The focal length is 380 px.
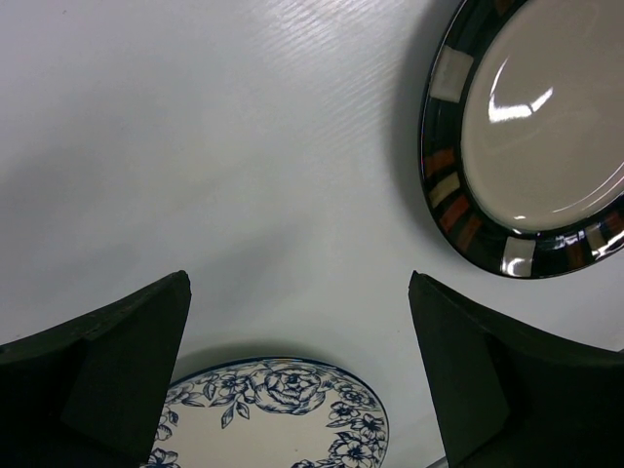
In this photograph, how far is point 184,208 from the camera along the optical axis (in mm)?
223

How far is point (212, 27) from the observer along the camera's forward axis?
189 mm

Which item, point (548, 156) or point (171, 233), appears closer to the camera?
point (171, 233)

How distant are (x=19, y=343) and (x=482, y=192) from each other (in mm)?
245

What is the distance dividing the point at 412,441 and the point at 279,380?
0.534 ft

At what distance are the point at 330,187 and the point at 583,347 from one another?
0.569 feet

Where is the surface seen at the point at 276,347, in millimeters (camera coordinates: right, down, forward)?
(-29, 82, 278)

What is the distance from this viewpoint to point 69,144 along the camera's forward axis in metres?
0.197

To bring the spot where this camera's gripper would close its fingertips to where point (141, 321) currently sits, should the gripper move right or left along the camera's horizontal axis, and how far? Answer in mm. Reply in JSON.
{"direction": "left", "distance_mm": 43}

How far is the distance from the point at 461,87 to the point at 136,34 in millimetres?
172

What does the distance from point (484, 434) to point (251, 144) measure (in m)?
0.178

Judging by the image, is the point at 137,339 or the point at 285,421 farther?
the point at 285,421

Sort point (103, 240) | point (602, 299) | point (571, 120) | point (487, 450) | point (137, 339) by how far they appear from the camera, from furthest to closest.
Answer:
1. point (602, 299)
2. point (571, 120)
3. point (103, 240)
4. point (137, 339)
5. point (487, 450)

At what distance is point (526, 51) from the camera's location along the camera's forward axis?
0.217 meters

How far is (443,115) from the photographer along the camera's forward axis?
21.3cm

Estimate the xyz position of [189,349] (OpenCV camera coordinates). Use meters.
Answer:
(-0.087, 0.080, 0.263)

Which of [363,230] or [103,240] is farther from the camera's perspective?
[363,230]

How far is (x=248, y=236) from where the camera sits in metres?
0.238

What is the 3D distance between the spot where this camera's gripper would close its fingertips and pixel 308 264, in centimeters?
10.6

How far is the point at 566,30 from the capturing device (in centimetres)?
21.7

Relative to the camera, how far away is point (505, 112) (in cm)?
23.1

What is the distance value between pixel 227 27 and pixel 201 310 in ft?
0.556

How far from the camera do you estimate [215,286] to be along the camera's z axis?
0.248 meters

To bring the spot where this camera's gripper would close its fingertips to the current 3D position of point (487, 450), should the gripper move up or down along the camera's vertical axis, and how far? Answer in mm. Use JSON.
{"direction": "down", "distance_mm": 30}

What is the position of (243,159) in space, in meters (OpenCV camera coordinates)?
(-0.041, -0.043, 0.219)

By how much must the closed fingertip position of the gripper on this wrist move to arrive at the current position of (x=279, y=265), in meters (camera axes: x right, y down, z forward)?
(-0.017, 0.002, 0.102)

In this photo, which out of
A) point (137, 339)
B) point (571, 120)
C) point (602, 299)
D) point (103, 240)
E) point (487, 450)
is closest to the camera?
point (487, 450)
